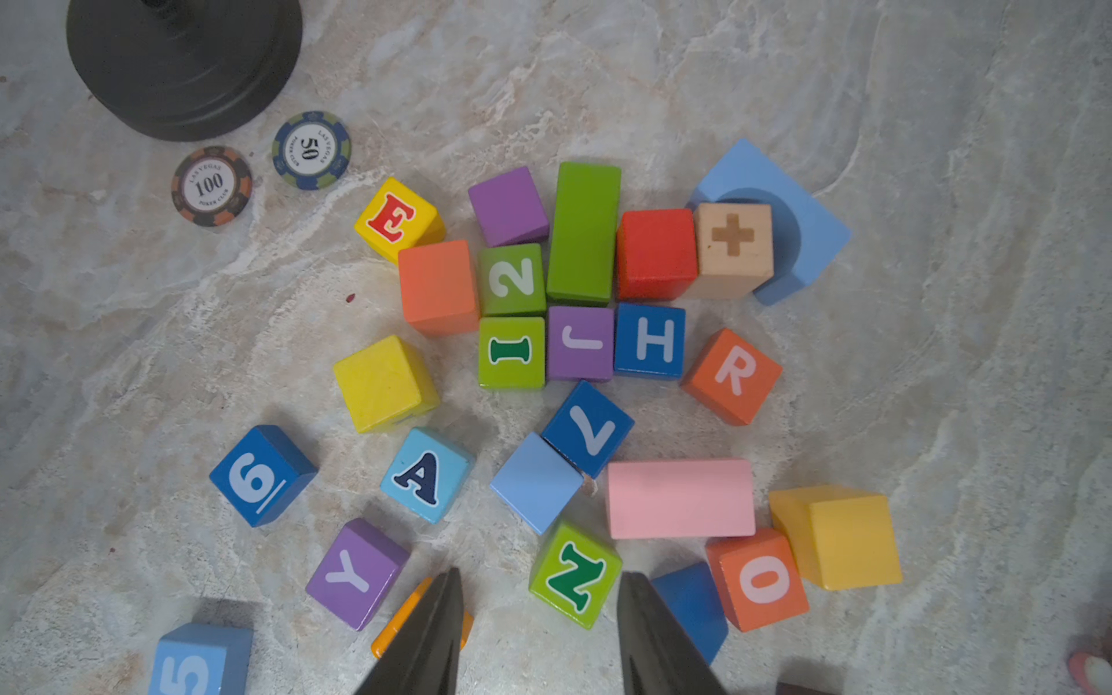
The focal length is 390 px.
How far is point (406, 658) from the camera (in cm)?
6.4
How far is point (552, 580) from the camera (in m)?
0.159
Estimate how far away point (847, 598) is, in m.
0.174
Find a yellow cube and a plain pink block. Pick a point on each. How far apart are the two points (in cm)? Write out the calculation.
Yellow cube: at (836, 522), depth ~ 15.0 cm
Plain pink block: at (666, 498), depth ~ 16.6 cm
Offset in the image plane ~ 6.0 cm
Depth offset = 16.6 - 15.0 = 1.6 cm
Distance = sqrt(offset in the image plane**2 + depth offset**2) = sqrt(6.0**2 + 1.6**2) = 6.2 cm
